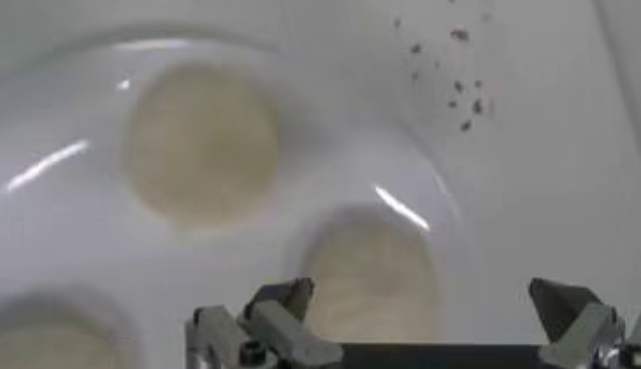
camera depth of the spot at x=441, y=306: 0.337 m
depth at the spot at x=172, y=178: 0.307 m
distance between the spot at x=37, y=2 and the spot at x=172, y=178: 0.111 m
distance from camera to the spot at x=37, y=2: 0.305 m
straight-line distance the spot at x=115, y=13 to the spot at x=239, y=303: 0.162 m
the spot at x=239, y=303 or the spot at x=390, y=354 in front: the spot at x=390, y=354
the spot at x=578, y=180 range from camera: 0.376 m
